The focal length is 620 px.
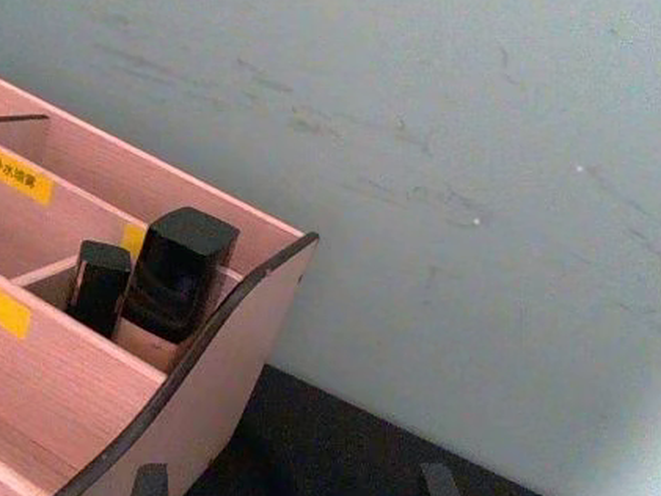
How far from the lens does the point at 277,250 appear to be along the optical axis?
30.6 centimetres

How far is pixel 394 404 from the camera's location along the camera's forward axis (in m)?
0.443

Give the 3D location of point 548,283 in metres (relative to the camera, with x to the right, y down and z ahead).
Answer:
(0.134, 0.023, 0.398)

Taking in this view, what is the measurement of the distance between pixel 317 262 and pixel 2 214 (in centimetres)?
20.3

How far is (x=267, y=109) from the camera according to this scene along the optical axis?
39.6 centimetres

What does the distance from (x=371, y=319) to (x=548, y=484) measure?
17.2 cm

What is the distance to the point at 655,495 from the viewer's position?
16.88 inches

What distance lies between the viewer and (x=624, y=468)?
427 mm

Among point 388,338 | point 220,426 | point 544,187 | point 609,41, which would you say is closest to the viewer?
point 220,426

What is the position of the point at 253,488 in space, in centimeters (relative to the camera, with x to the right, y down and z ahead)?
(-4.1, 12.9, 32.1)

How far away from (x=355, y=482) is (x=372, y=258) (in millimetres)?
142

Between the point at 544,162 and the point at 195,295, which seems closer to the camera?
the point at 195,295

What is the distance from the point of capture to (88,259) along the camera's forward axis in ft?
0.752

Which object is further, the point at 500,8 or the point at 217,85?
the point at 217,85

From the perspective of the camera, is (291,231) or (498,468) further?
(498,468)

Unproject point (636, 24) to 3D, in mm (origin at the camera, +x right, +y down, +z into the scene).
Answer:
(159, -117, 348)

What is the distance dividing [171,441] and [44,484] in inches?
2.05

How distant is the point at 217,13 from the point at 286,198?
122 millimetres

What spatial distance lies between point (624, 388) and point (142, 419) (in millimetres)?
333

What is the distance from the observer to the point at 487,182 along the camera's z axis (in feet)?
1.267

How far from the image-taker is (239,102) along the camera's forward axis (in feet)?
1.305

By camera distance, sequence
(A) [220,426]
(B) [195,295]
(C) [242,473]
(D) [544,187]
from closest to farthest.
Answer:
(B) [195,295] → (A) [220,426] → (C) [242,473] → (D) [544,187]

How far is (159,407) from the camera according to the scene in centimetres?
19.5
